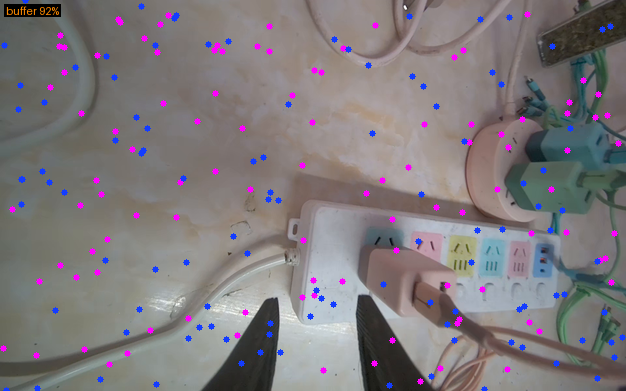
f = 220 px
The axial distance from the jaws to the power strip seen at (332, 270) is 5.0 cm.
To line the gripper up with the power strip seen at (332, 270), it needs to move 1.2 cm to the right.
